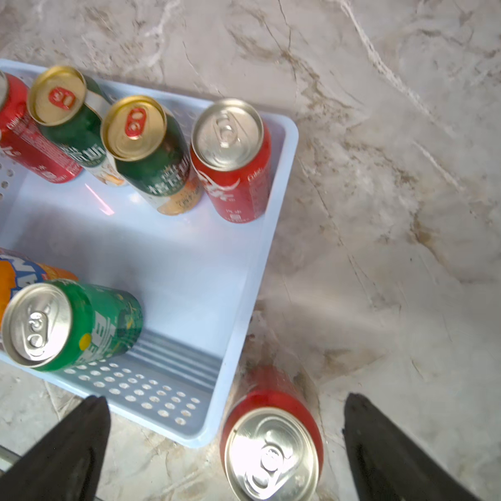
Q1. Now find how far the gold-topped dark green aluminium can @ <141, 134> is from the bright green can @ <69, 322>. Roughly is fine.
A1. 14 cm

Q2. Any idea how wide the gold-topped dark green aluminium can @ <141, 134> is? Roughly is fine.
A2. 6 cm

Q3. depth from camera for the bright green can @ <69, 322>
Roughly is fine.
A3. 20 cm

Q4. Depth to the gold-topped dark green aluminium can @ <141, 134>, please. Roughly is fine.
A4. 22 cm

